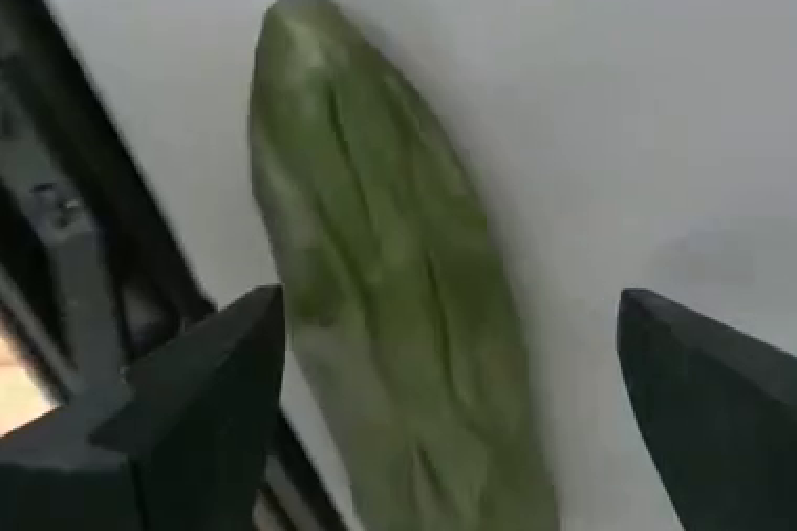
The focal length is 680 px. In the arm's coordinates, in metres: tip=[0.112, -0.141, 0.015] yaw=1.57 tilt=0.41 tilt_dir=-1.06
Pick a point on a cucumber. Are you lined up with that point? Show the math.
Cucumber: at (386, 296)
Where the gripper would land: (472, 278)
Gap right in the image ≈ -0.013 m
Gap up in the image ≈ -0.003 m
Image right, in the arm's axes = (cos(yaw), sin(yaw)) = (cos(1.57), sin(1.57)) = (0.001, 1.000)
Image up, in the arm's axes = (-sin(yaw), cos(yaw)) = (-1.000, 0.001)
Move = gap right × image right + gap up × image up = -0.013 × (0.001, 1.000) + (-0.003) × (-1.000, 0.001) = (0.003, -0.013) m
Goal = tip + move = (0.112, -0.141) + (0.003, -0.013) = (0.115, -0.154) m
Distance to move = √(0.003² + (-0.013)²) = 0.013 m
Lined up (within 0.02 m)? 0.013 < 0.02, so yes
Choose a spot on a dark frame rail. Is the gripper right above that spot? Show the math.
Dark frame rail: at (30, 192)
Where the gripper would land: (472, 278)
Gap right in the image ≈ -0.103 m
Gap up in the image ≈ -0.005 m (as if seen from straight overhead; perspective puts the point's pixel above the landing spot)
Image right, in the arm's axes = (cos(yaw), sin(yaw)) = (cos(1.57), sin(1.57)) = (0.001, 1.000)
Image up, in the arm's axes = (-sin(yaw), cos(yaw)) = (-1.000, 0.001)
Move = gap right × image right + gap up × image up = -0.103 × (0.001, 1.000) + (-0.005) × (-1.000, 0.001) = (0.005, -0.103) m
Goal = tip + move = (0.112, -0.141) + (0.005, -0.103) = (0.117, -0.244) m
Distance to move = √(0.005² + (-0.103)²) = 0.103 m
Lined up (within 0.02 m)? 0.103 ≥ 0.02, so no
